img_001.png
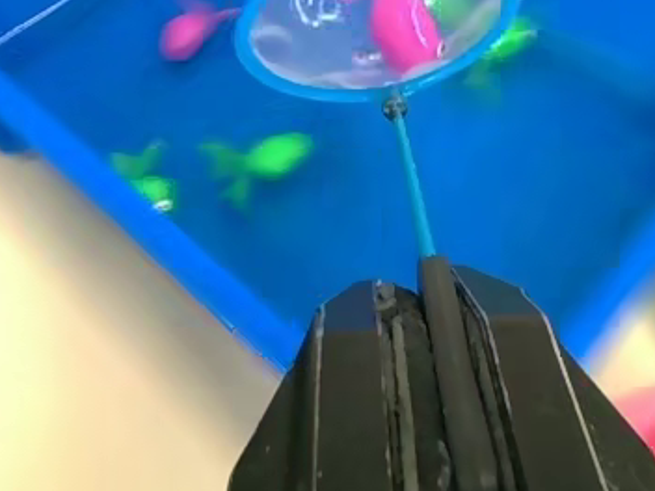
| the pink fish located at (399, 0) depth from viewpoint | 19.7 centimeters |
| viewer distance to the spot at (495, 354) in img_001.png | 6.7 centimeters |
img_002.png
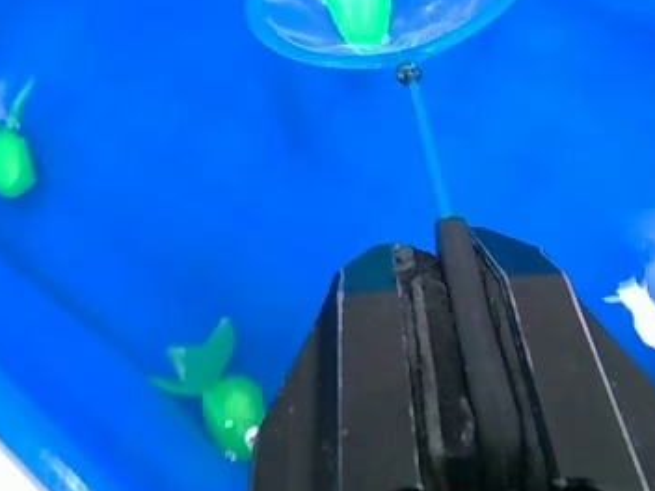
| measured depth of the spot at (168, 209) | 22.6 centimeters |
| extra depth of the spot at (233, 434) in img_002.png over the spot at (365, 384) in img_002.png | 12.3 centimeters |
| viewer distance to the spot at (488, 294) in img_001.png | 7.7 centimeters |
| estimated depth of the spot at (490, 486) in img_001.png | 5.8 centimeters |
